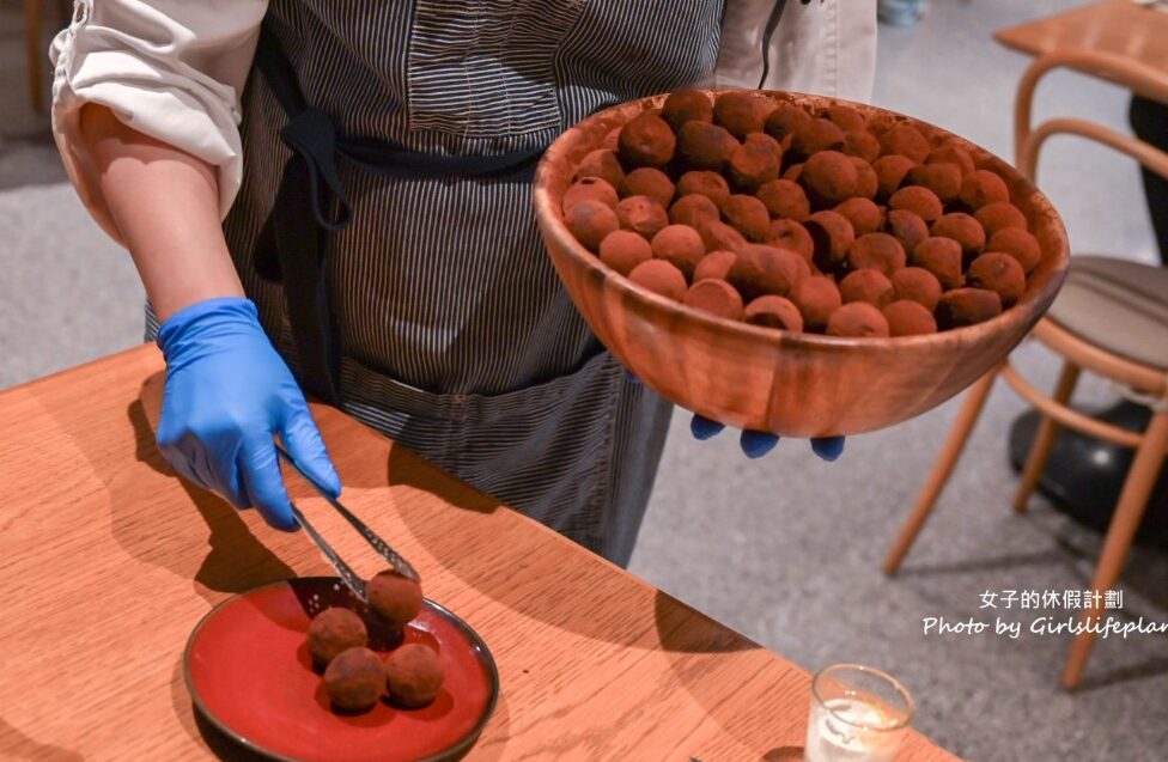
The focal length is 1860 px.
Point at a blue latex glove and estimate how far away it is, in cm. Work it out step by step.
Location: (236, 410)
Endpoints: (188, 308), (291, 530)
Apparent size = √((291 - 188)² + (530 - 308)²) = 245 px
True size ≈ 16.2 cm
Depth = focal length · true size / apparent size = 1860 · 16.2 / 245 = 123.0 cm
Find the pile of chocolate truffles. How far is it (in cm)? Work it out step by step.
Location: (803, 219)
Endpoints: (573, 180), (1040, 258)
Apparent size = √((1040 - 573)² + (258 - 180)²) = 473 px
True size ≈ 30.0 cm
Depth = focal length · true size / apparent size = 1860 · 30.0 / 473 = 118.0 cm
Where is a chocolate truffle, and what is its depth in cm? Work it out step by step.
Location: (765, 272)
Endpoints: (727, 274), (803, 269)
Apparent size = √((803 - 727)² + (274 - 269)²) = 76 px
True size ≈ 4.6 cm
Depth = focal length · true size / apparent size = 1860 · 4.6 / 76 = 112.6 cm
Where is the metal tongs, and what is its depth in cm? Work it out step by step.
Location: (360, 530)
Endpoints: (275, 445), (415, 581)
Apparent size = √((415 - 275)² + (581 - 445)²) = 195 px
True size ≈ 12.3 cm
Depth = focal length · true size / apparent size = 1860 · 12.3 / 195 = 117.3 cm
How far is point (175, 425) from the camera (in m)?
1.215
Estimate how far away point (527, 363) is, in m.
1.482
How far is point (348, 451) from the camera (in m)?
1.338
